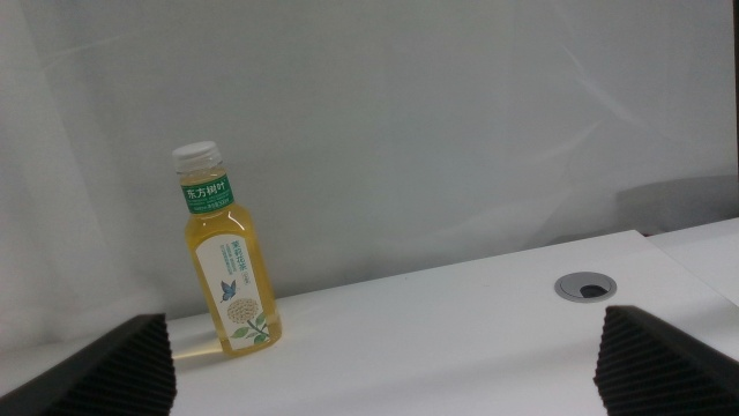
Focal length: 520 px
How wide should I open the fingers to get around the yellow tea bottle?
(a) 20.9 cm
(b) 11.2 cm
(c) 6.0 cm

(c)

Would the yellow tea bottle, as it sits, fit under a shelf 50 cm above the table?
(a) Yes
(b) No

(a)

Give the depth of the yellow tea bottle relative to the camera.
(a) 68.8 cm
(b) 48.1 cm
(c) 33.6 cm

(b)

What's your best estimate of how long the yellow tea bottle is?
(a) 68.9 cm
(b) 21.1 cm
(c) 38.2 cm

(b)

